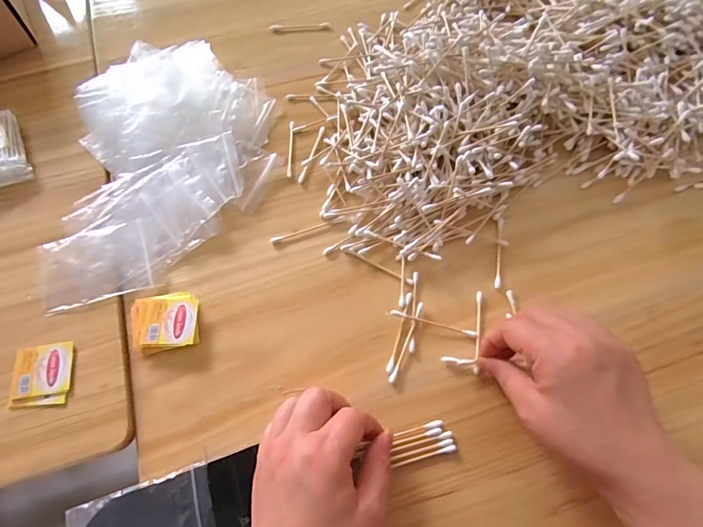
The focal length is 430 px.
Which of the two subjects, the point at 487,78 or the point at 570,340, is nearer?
the point at 570,340

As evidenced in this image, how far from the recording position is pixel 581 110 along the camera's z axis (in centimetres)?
42.6

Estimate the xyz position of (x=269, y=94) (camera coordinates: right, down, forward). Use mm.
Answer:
(-90, -184, 460)

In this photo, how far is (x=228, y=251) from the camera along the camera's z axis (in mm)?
384

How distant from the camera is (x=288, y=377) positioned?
33.9 centimetres

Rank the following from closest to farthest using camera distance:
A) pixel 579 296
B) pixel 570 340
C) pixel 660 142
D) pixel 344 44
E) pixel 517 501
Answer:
pixel 570 340 < pixel 517 501 < pixel 579 296 < pixel 660 142 < pixel 344 44

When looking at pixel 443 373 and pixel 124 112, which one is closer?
pixel 443 373

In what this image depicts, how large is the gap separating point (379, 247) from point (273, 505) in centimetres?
21.9

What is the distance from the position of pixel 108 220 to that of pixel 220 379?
182mm

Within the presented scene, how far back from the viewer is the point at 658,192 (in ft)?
1.42

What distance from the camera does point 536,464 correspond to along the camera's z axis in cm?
32.4

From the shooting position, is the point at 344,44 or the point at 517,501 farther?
the point at 344,44

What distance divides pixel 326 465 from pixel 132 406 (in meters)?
0.17

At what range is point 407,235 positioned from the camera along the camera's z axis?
389mm

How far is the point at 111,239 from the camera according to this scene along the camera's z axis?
0.37m

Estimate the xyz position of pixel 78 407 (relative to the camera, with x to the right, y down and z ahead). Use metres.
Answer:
(-0.210, 0.111, 0.316)

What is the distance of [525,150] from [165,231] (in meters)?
0.36

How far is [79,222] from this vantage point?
0.38 meters

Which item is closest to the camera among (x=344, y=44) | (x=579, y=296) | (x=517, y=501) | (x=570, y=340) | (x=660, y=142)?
(x=570, y=340)

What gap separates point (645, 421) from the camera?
0.868 ft

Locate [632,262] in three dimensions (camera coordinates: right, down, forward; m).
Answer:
(0.250, -0.001, 0.395)

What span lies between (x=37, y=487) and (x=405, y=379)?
78.4 centimetres
